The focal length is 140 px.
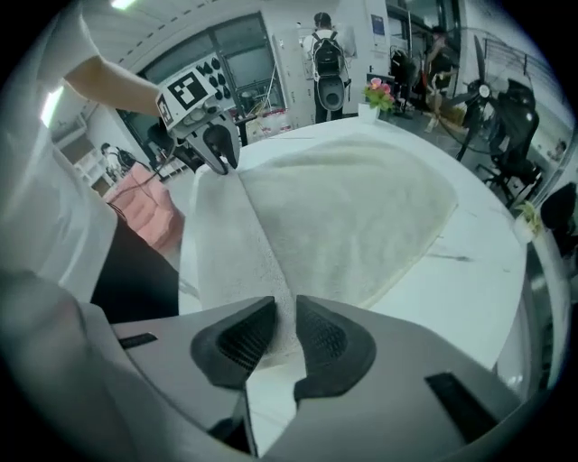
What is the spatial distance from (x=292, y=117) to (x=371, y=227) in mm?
2642

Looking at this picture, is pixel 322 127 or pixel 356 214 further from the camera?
pixel 322 127

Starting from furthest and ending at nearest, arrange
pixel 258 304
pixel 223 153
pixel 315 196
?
1. pixel 223 153
2. pixel 315 196
3. pixel 258 304

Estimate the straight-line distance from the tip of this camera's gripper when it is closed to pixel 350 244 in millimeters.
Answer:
102

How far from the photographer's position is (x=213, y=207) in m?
0.225

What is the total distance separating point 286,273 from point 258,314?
0.224 ft

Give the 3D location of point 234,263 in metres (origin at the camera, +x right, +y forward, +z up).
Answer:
(-0.058, 0.142, -0.038)

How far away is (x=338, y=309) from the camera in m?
0.076

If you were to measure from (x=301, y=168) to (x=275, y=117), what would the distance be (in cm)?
248.5

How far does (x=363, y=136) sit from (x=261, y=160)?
0.293 m

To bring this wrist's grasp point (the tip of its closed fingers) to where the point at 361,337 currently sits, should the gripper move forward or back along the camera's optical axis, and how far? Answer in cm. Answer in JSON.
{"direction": "back", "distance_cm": 6.0}

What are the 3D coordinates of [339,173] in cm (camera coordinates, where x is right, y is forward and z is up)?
(9.5, 23.3, 10.2)

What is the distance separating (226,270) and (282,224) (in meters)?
0.093

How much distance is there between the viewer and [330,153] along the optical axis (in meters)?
0.278

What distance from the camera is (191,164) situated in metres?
0.759

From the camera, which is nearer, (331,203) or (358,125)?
(331,203)

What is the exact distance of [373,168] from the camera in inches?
8.98

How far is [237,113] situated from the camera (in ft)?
7.116

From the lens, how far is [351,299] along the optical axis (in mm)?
119

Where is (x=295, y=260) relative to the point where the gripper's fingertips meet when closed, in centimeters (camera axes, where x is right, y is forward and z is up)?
(1.7, 4.7, 1.7)

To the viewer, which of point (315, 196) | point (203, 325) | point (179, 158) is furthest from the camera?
point (179, 158)

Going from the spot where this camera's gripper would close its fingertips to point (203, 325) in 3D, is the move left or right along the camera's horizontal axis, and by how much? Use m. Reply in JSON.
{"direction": "left", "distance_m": 0.035}

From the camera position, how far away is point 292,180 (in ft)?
0.791

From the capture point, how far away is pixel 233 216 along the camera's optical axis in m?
0.196

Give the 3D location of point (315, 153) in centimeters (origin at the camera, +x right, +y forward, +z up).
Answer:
(6.5, 28.7, 17.2)

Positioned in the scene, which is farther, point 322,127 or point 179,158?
point 179,158

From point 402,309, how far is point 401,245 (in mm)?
76
